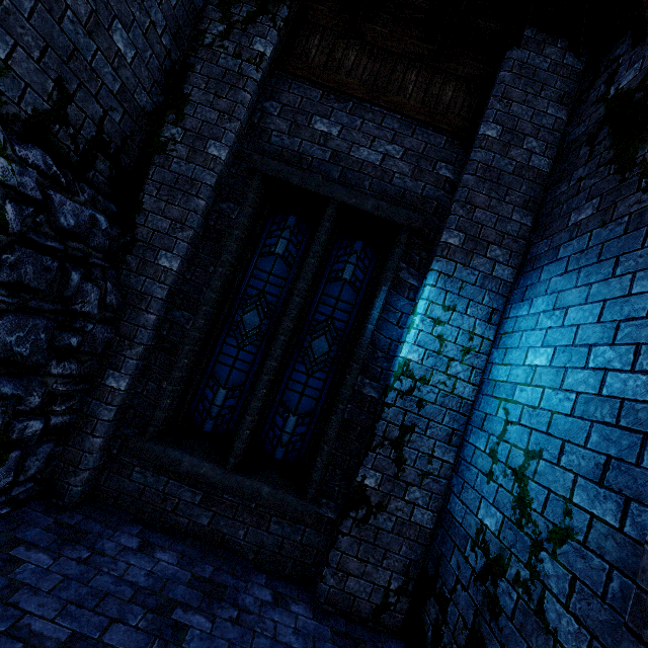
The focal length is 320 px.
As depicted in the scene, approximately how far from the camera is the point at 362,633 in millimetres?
3359

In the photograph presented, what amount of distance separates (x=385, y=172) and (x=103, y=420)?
14.9 feet

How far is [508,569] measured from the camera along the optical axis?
99.8 inches

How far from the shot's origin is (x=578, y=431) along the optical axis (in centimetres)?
238

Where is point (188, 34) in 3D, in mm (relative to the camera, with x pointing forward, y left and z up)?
(4176, 1742, 3726)

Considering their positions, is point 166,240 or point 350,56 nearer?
point 166,240

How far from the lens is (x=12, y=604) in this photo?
2.39 m

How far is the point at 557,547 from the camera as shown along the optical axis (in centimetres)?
221

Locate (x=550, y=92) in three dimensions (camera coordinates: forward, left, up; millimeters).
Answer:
(4121, -2878, 2943)

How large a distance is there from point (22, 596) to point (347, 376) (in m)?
3.31

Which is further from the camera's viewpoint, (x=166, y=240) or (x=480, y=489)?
(x=166, y=240)

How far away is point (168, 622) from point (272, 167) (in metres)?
4.74

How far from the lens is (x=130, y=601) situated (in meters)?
2.75

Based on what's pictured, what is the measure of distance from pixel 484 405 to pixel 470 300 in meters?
1.23

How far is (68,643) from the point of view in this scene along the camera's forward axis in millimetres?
2287

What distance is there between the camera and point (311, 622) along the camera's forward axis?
3.25 meters

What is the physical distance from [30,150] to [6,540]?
3435 mm

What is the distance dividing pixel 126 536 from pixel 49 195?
345 cm

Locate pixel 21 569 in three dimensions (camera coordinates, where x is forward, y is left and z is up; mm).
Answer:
(2680, 2500, -2031)

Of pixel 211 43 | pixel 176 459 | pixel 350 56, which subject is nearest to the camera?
pixel 176 459

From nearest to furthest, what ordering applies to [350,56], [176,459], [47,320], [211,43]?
1. [47,320]
2. [176,459]
3. [211,43]
4. [350,56]

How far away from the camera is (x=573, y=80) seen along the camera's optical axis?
4145 mm

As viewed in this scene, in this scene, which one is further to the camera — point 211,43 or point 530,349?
point 211,43
